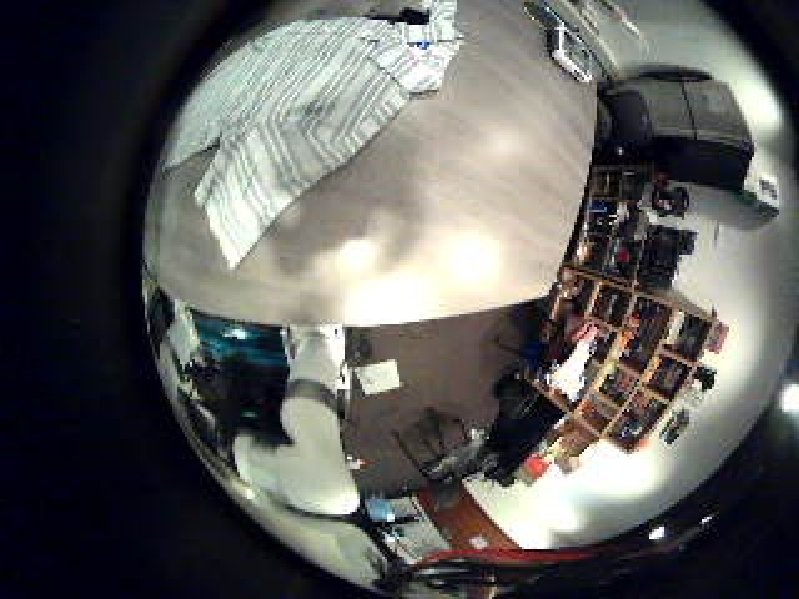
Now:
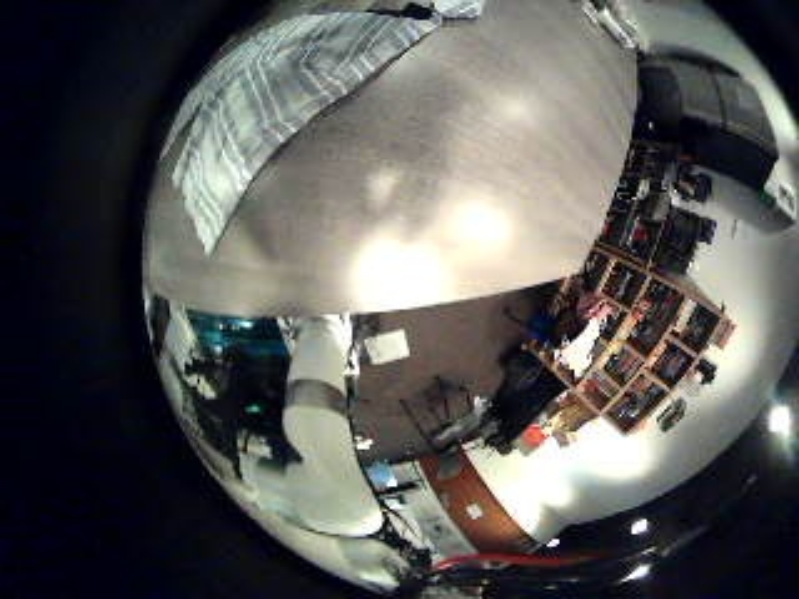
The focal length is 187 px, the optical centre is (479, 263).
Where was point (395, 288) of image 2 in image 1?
[380, 306]
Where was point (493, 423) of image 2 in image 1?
[491, 455]
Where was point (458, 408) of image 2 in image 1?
[453, 439]
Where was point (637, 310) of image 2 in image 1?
[627, 329]
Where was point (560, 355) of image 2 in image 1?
[552, 379]
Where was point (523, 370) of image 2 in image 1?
[518, 400]
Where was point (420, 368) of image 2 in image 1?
[413, 399]
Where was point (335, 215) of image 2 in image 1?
[340, 250]
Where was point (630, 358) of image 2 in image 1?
[625, 377]
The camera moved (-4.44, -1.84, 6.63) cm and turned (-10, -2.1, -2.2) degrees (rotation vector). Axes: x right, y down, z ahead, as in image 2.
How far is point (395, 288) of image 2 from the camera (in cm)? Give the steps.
Same point in image 1: (380, 306)
Lens distortion: too large to triangulate
Depth ≈ 22.4 cm
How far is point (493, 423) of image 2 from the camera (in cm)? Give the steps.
Same point in image 1: (491, 455)
Lens distortion: too large to triangulate
Depth ≈ 209.1 cm
